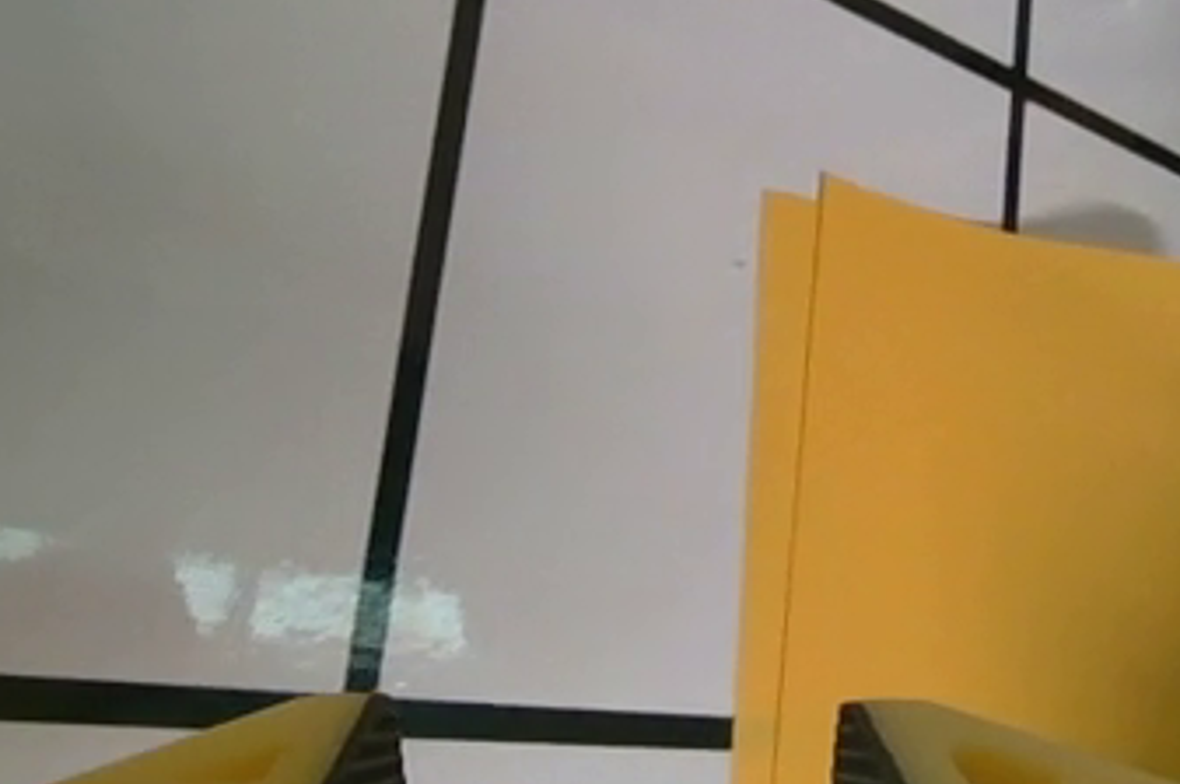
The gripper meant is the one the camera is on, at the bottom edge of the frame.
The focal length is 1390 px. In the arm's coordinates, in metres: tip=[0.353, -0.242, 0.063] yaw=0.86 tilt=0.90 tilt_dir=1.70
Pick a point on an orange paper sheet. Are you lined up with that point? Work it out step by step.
Orange paper sheet: at (992, 495)
Going straight down, the gripper lands at: (268, 674)
Offset right in the picture ≈ 0.113 m
Offset up in the picture ≈ 0.016 m
Picture right, in the arm's axes = (cos(yaw), sin(yaw)) = (cos(0.86), sin(0.86)) = (0.652, 0.758)
Picture up, in the arm's axes = (-sin(yaw), cos(yaw)) = (-0.758, 0.652)
Move = offset right × picture right + offset up × picture up = 0.113 × (0.652, 0.758) + 0.016 × (-0.758, 0.652) = (0.062, 0.096) m
New position = tip + move = (0.353, -0.242) + (0.062, 0.096) = (0.415, -0.146) m
Distance to move = √(0.062² + 0.096²) = 0.114 m
Lined up (within 0.02 m)? 0.114 ≥ 0.02, so no
